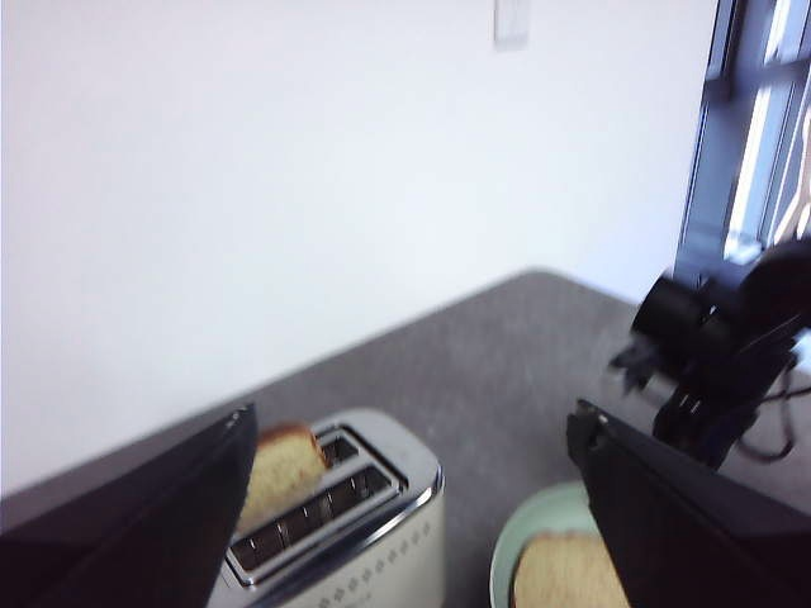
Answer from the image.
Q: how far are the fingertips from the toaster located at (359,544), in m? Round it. 0.37
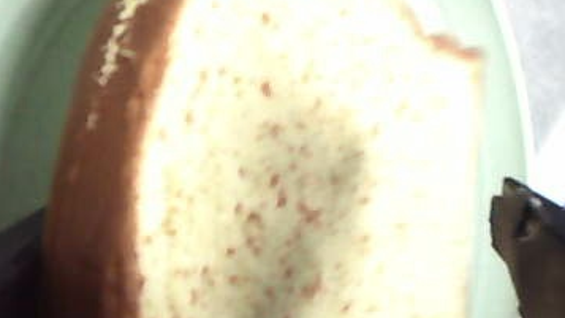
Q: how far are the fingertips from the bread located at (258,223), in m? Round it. 0.04
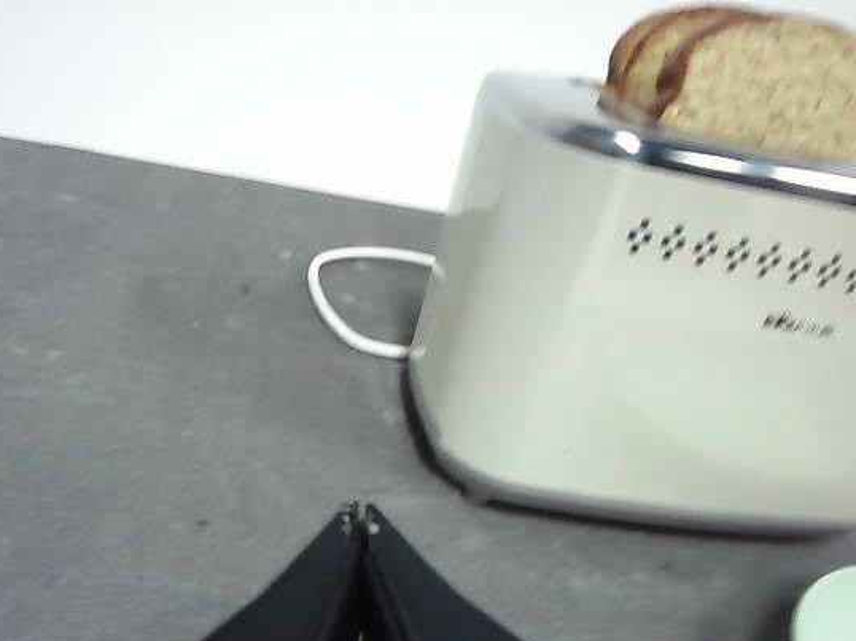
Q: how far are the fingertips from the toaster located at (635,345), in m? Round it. 0.21
